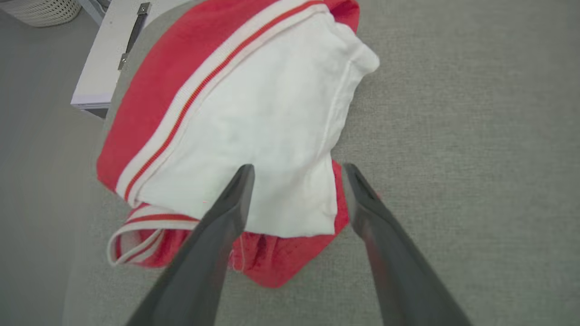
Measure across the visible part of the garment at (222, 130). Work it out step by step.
Physical span ≈ 12.7 cm
Edges: (117, 115), (332, 146)
Apparent span = √((332 - 117)² + (146 - 115)²) = 217 px
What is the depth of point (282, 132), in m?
0.120
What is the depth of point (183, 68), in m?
0.118
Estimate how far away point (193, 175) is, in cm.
10.4
